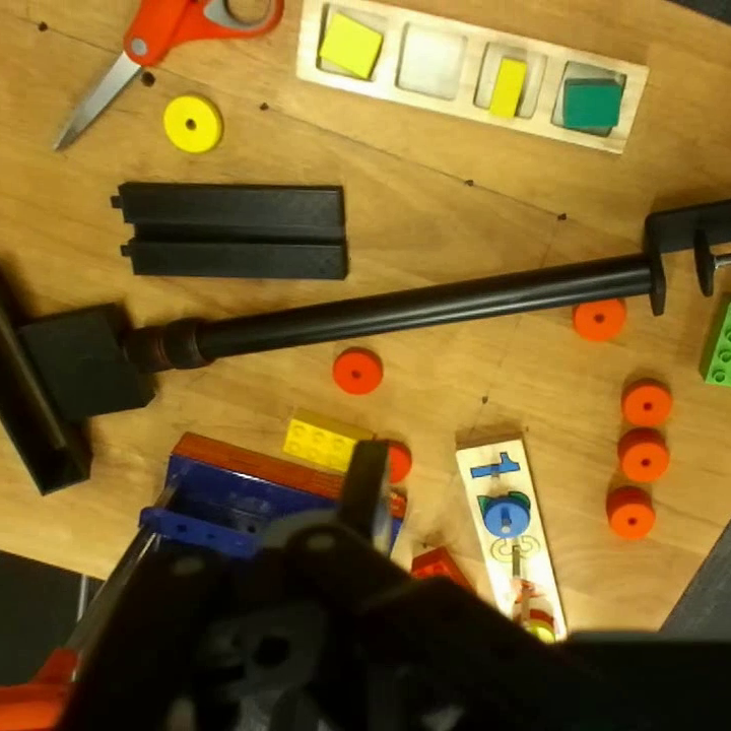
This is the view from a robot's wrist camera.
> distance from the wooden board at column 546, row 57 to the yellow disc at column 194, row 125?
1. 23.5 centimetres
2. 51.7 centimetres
1. 23.5 centimetres
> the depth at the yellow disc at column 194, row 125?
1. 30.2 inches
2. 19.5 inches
2. 19.5 inches
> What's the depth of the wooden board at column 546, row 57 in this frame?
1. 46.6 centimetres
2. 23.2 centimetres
1. 46.6 centimetres
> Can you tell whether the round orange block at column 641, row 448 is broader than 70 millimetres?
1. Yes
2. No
2. No
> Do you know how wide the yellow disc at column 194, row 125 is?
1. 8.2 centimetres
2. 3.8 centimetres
2. 3.8 centimetres
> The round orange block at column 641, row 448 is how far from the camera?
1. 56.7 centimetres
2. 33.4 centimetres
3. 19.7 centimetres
1. 56.7 centimetres
